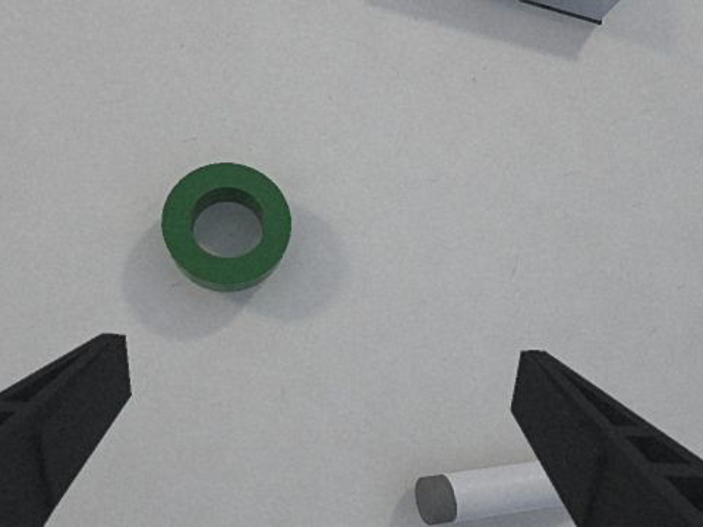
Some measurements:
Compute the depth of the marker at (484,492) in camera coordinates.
around 21.2 cm
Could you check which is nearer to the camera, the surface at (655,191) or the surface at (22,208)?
the surface at (22,208)
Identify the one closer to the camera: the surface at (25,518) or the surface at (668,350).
the surface at (25,518)
